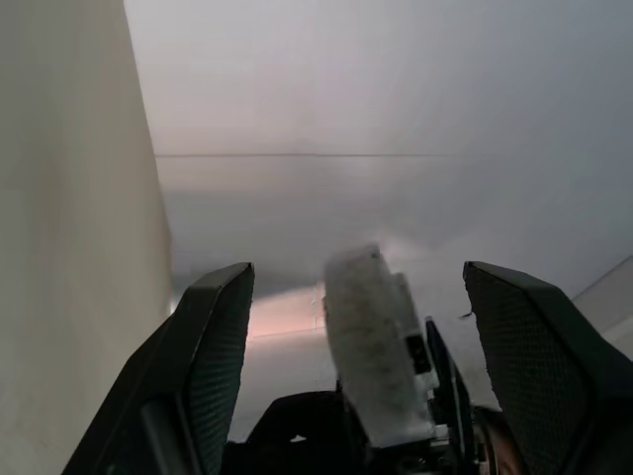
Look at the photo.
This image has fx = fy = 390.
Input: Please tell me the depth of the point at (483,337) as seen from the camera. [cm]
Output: 9.8
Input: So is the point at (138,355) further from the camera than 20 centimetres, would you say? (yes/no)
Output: No.
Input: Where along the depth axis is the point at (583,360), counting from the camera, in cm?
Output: 6.2
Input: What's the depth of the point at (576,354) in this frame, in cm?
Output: 6.3
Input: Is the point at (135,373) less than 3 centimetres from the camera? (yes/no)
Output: No.
